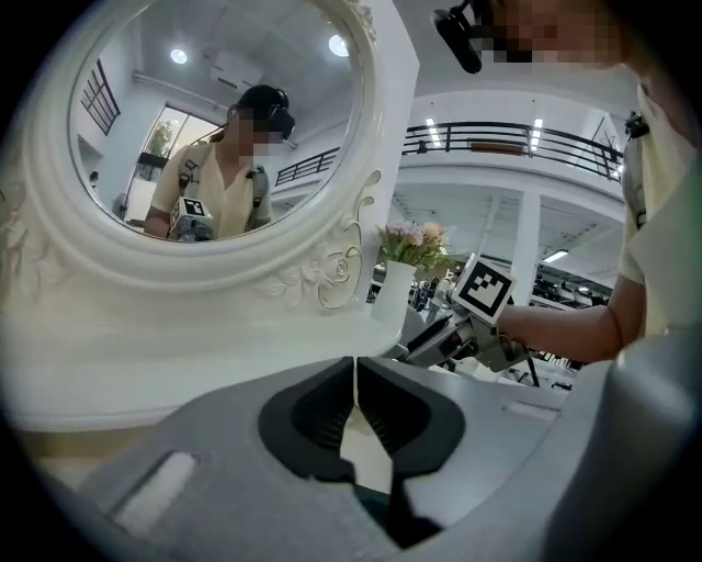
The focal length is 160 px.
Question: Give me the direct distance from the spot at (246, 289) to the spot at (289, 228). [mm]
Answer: 97

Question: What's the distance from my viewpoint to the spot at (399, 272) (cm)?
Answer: 40

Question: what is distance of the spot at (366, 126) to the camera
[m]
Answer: 0.27

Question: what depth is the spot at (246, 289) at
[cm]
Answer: 19

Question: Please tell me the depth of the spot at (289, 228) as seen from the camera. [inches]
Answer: 8

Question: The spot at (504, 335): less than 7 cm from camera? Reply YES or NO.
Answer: NO.

